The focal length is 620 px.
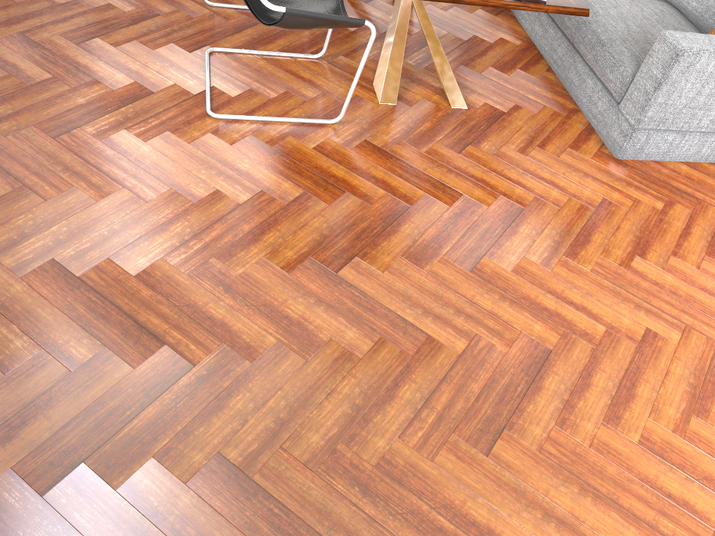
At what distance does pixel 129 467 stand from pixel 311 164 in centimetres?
161

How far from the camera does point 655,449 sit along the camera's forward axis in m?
2.16

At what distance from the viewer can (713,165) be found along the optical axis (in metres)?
3.52

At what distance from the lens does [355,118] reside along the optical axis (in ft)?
10.5

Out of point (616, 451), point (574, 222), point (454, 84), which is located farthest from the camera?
point (454, 84)

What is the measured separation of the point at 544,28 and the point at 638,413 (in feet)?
9.17

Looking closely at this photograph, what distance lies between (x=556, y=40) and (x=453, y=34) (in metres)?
0.65

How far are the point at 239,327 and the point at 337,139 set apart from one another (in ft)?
4.15

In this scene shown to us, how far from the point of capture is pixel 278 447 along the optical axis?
1.92 m

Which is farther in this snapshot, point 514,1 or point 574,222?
point 574,222

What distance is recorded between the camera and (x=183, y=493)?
1775mm

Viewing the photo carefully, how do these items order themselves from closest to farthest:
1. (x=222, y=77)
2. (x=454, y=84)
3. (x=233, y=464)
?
(x=233, y=464) < (x=222, y=77) < (x=454, y=84)

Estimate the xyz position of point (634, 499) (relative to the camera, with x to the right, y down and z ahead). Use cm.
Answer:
(90, 71, 201)

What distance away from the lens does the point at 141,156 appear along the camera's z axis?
272 centimetres

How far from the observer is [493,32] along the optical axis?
4.19 metres

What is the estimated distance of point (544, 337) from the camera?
2415mm

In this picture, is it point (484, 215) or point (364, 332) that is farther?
point (484, 215)

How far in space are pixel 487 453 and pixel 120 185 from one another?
179cm

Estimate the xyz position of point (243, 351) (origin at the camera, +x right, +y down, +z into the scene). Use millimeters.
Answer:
(-394, 241, 2135)

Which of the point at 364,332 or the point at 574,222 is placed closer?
the point at 364,332

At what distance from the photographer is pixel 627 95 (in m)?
3.28

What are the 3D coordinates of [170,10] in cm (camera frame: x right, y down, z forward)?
(-110, -160, 364)

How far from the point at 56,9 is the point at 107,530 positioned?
9.72 ft
